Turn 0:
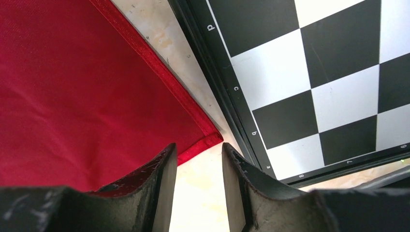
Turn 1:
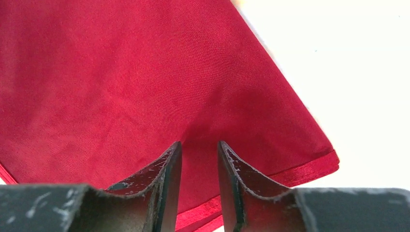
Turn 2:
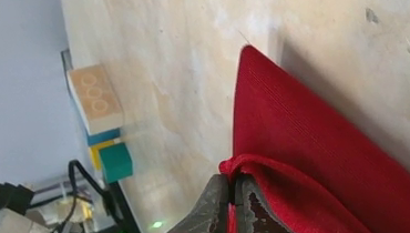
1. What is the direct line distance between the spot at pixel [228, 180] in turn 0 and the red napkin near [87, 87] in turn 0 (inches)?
4.2 inches.
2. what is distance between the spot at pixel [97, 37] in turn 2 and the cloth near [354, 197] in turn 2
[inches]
13.7 inches.
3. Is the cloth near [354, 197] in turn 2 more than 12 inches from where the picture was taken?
No.
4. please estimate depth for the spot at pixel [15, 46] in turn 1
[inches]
6.0 inches.
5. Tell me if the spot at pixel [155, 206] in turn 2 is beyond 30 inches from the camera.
No.
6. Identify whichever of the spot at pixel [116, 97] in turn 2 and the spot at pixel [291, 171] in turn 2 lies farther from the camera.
The spot at pixel [116, 97] in turn 2.
